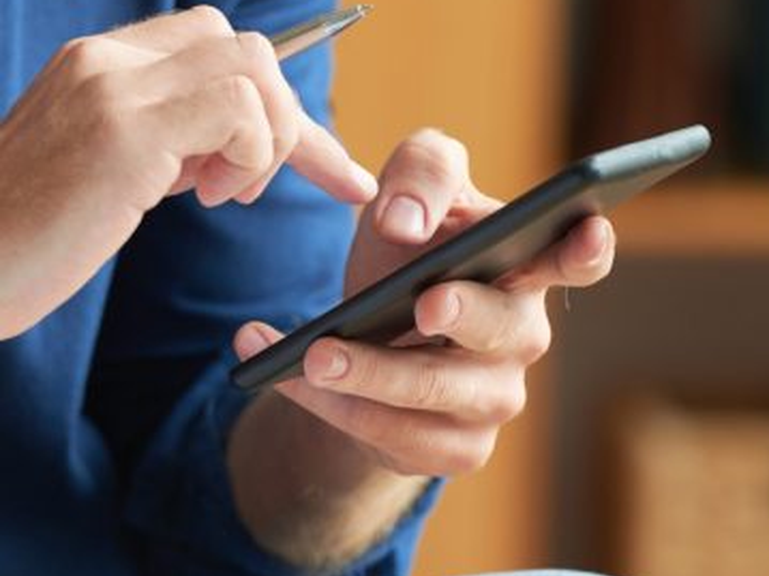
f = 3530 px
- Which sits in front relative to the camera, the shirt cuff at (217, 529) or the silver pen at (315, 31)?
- the silver pen
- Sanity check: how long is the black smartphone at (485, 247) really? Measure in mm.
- 160 millimetres
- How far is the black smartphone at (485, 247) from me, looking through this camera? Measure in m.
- 1.045 metres
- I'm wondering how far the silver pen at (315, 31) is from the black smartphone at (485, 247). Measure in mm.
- 110 millimetres
